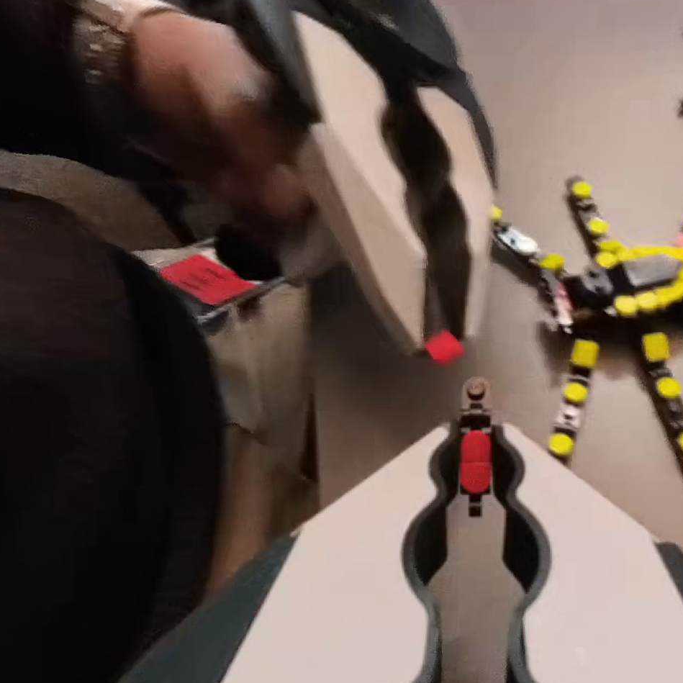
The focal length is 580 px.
### How much distance separates the camera from the point at (342, 166) in centimetres? Round it.
17

### Say whether the point at (311, 332) sits closer to the lens than the point at (468, 421) does.
no

### What is the range offset of the point at (627, 95) behind the point at (97, 442) in centimetres? Round it.
9

